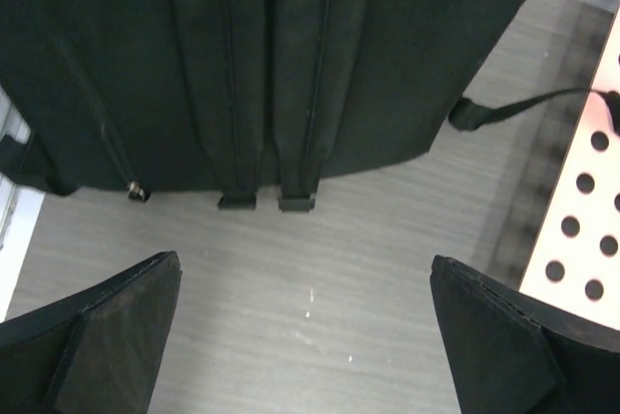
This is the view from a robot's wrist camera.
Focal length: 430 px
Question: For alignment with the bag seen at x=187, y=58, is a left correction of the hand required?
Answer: yep

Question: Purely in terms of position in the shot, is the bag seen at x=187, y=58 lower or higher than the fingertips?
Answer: higher

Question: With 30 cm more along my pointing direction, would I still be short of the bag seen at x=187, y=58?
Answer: nope

